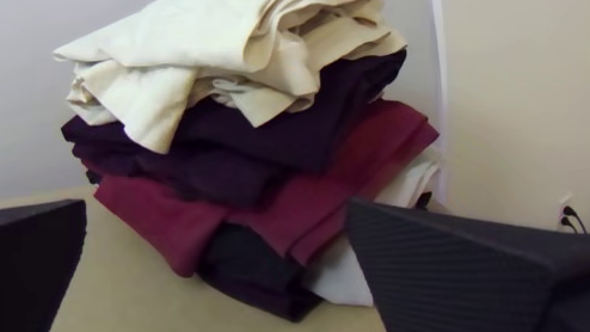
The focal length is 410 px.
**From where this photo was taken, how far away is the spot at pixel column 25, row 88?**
505 mm.

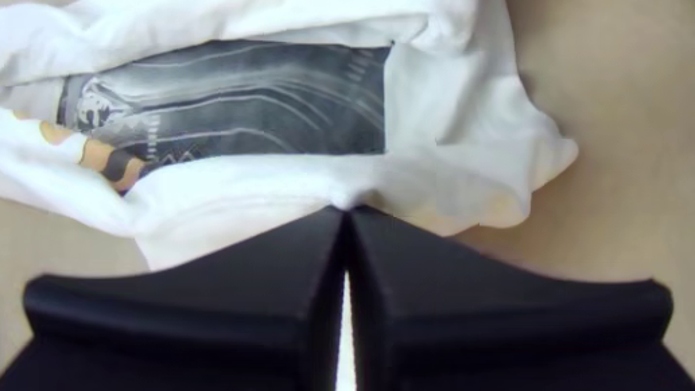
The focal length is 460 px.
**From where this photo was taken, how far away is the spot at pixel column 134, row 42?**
311 mm.

